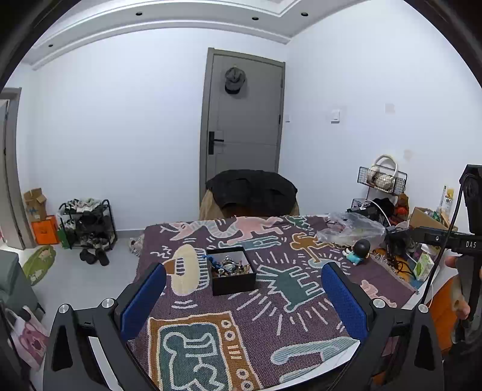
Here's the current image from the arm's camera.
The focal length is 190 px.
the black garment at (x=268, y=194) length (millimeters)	480
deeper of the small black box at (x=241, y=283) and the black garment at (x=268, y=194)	black garment
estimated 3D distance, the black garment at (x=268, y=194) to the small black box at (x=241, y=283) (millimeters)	623
